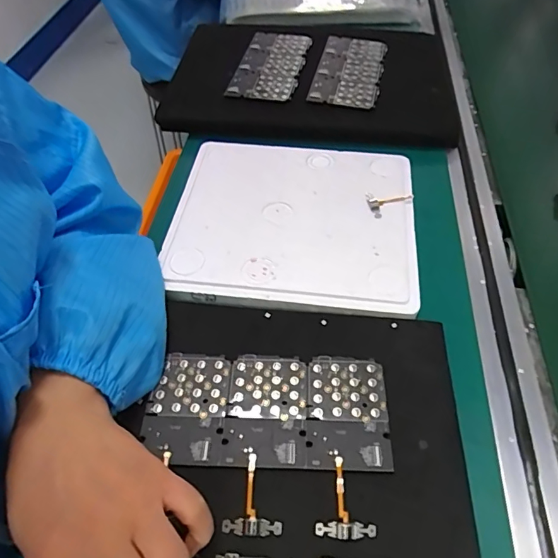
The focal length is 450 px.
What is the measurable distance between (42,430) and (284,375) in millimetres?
157

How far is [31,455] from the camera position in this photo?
0.247 metres

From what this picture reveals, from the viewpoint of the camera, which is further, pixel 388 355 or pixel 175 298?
pixel 175 298

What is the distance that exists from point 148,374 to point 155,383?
14mm

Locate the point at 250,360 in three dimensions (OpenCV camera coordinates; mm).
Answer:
(-21, 61, 338)

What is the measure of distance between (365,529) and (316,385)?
0.309 ft

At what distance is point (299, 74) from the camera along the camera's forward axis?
22.55 inches

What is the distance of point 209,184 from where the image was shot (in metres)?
0.456

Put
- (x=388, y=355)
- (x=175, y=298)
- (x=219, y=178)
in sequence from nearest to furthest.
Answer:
1. (x=388, y=355)
2. (x=175, y=298)
3. (x=219, y=178)

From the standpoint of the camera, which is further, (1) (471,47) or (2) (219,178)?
(1) (471,47)

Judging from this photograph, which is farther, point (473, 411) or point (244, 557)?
point (473, 411)

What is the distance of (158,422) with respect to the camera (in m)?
0.310

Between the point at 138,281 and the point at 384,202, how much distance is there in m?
0.238

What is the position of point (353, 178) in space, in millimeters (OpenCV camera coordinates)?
(75, -102, 458)

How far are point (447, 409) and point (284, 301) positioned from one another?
14.6 cm

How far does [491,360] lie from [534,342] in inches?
1.90

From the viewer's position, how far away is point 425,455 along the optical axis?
298 mm

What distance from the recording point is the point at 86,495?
0.237 m

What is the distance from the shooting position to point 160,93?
3.788 feet

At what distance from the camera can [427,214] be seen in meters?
0.464

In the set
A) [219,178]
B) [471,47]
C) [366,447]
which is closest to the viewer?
[366,447]

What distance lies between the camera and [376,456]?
0.962ft

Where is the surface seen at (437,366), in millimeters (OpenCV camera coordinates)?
(118, 65, 339)
